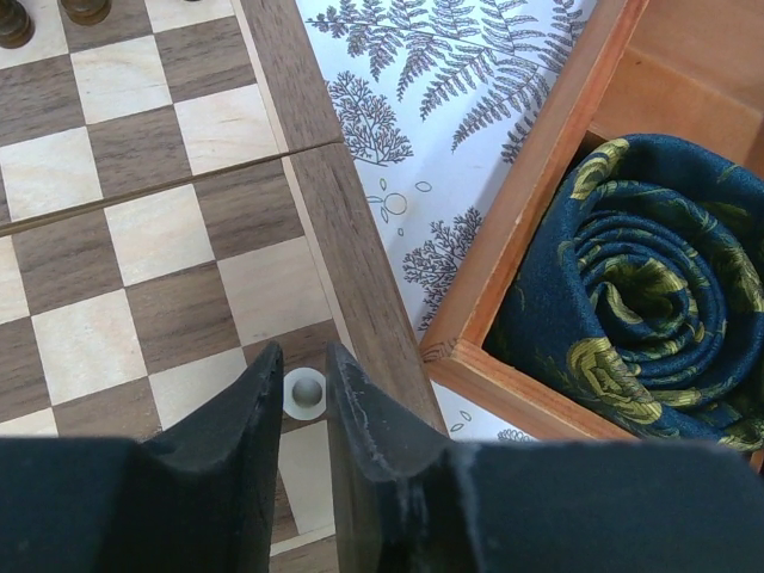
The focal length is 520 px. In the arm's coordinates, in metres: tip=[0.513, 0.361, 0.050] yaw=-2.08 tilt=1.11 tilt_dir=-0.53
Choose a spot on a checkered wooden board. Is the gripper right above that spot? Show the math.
Checkered wooden board: pixel (26, 131)
Spot straight below the gripper: (303, 361)
Gap right in the picture ≈ -0.096 m
Gap up in the picture ≈ 0.078 m
Picture right, in the arm's axes = (cos(yaw), sin(yaw)) = (cos(-2.08), sin(-2.08)) = (-0.487, -0.873)
Picture up, in the arm's axes = (-sin(yaw), cos(yaw)) = (0.873, -0.487)
Move = gap right × picture right + gap up × picture up = -0.096 × (-0.487, -0.873) + 0.078 × (0.873, -0.487) = (0.115, 0.046) m
Target = tip + move = (0.513, 0.361) + (0.115, 0.046) = (0.628, 0.407) m
Distance to move = √(0.115² + 0.046²) = 0.124 m
Lined up (within 0.02 m)? 0.124 ≥ 0.02, so no
